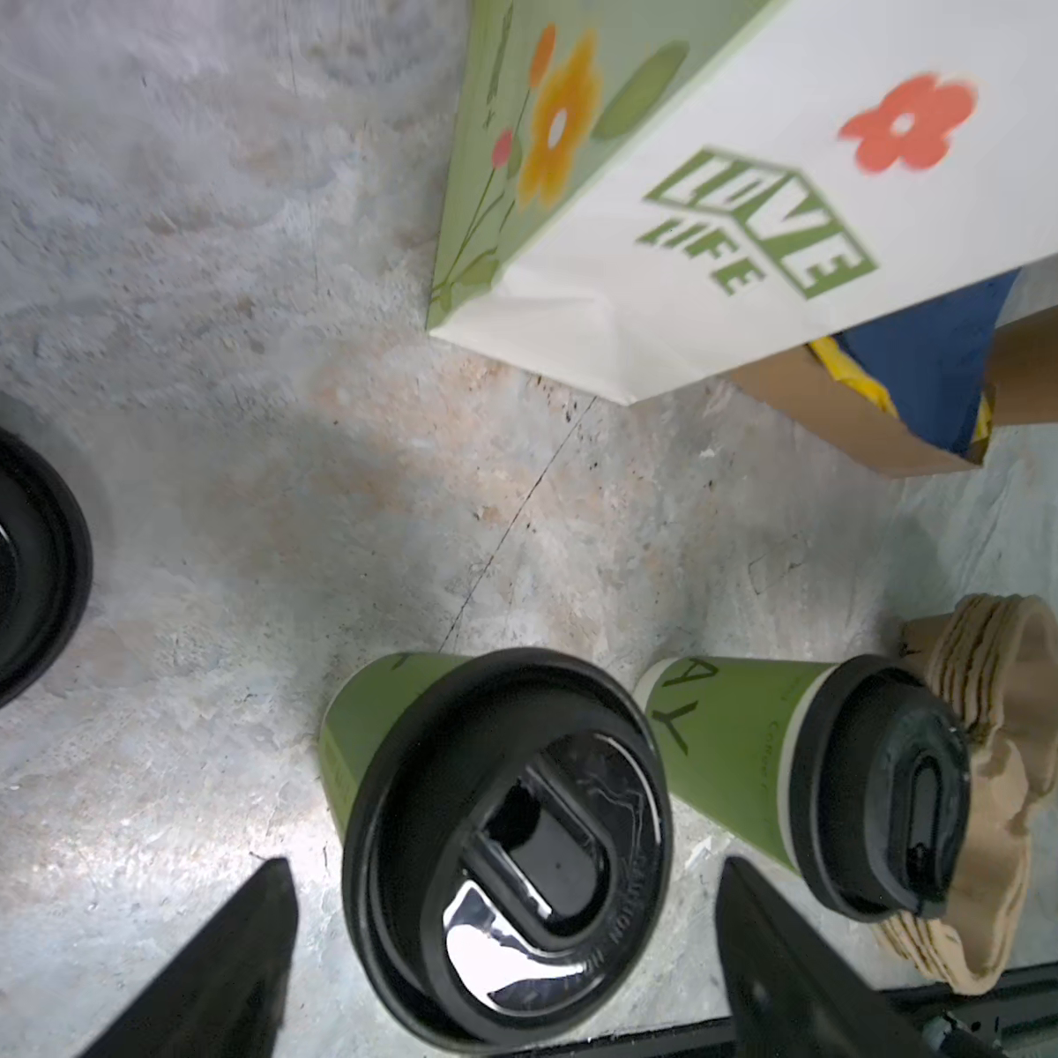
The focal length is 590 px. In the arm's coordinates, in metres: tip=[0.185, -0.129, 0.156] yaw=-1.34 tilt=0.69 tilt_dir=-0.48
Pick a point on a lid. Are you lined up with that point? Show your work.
Lid: at (497, 869)
Spot straight below the gripper: (429, 818)
Offset right in the image ≈ 0.015 m
Offset up in the image ≈ -0.012 m
Image right, in the arm's axes = (cos(yaw), sin(yaw)) = (cos(-1.34), sin(-1.34)) = (0.229, -0.973)
Image up, in the arm's axes = (-sin(yaw), cos(yaw)) = (0.973, 0.229)
Move = offset right × image right + offset up × image up = 0.015 × (0.229, -0.973) + (-0.012) × (0.973, 0.229) = (-0.008, -0.017) m
Target = tip + move = (0.185, -0.129) + (-0.008, -0.017) = (0.177, -0.146) m
Length of the move = √((-0.008)² + (-0.017)²) = 0.019 m
Lined up (within 0.02 m)? 0.019 < 0.02, so yes
